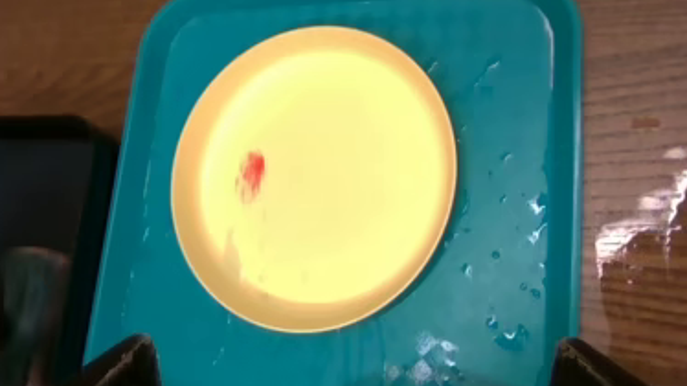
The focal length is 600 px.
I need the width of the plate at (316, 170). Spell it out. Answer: Nineteen centimetres.
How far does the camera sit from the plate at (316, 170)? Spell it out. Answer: Thirty-seven centimetres.
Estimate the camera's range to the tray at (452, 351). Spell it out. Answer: Thirty-three centimetres.
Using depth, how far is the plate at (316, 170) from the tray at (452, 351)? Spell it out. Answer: Thirteen centimetres.
